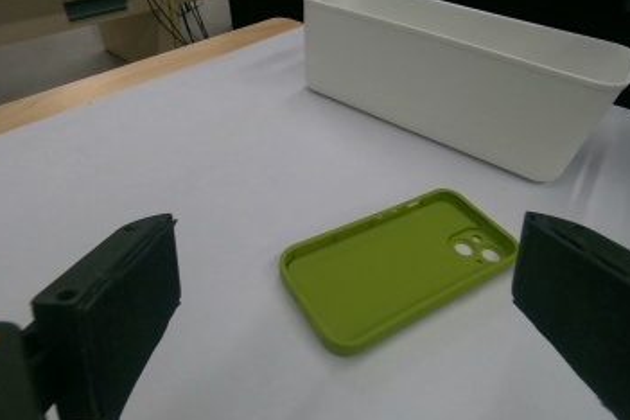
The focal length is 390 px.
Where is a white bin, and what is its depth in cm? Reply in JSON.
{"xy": [499, 85], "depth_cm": 29.6}
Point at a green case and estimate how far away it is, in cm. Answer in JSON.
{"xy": [383, 268], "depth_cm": 25.2}
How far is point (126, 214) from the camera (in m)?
0.28
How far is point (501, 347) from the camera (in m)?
0.22
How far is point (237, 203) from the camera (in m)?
0.29
